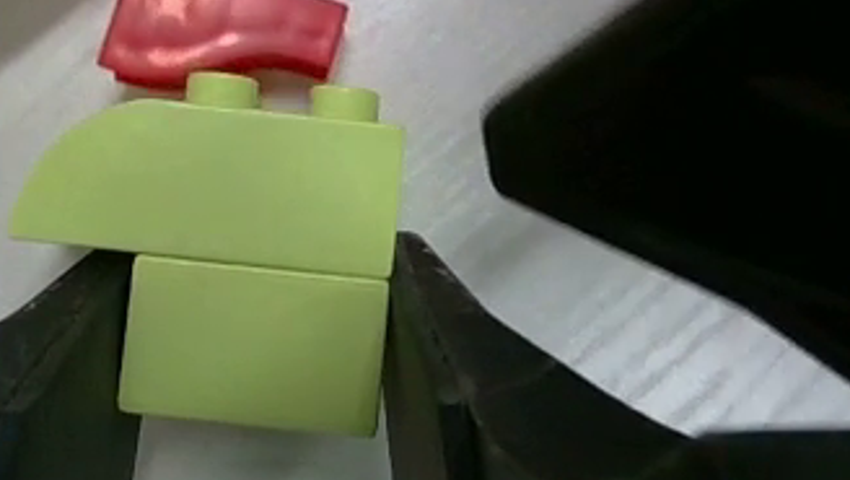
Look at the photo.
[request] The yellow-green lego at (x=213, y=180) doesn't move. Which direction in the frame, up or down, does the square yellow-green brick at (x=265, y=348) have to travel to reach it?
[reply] up
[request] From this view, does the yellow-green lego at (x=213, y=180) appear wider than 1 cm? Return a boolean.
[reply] true
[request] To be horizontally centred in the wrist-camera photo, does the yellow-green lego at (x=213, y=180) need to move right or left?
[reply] right
